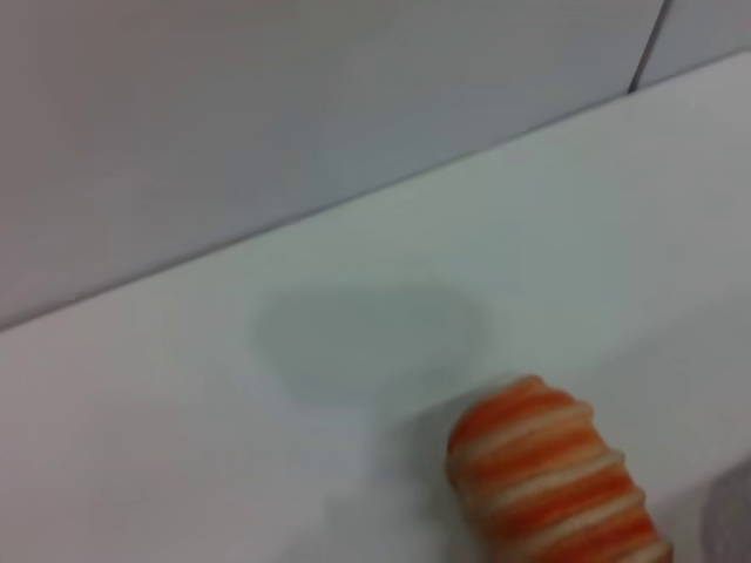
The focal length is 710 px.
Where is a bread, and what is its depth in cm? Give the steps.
Pixel: (548, 495)
Edge pixels: (479, 533), (622, 455)
Apparent span = √((622 - 479)² + (533 - 455)²) = 163 px
Physical span ≈ 6.1 cm
Distance from the camera = focal length · physical span / apparent span = 710 · 6.1 / 163 = 26.6 cm
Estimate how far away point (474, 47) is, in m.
0.300
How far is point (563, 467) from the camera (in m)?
0.258
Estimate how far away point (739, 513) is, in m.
0.285
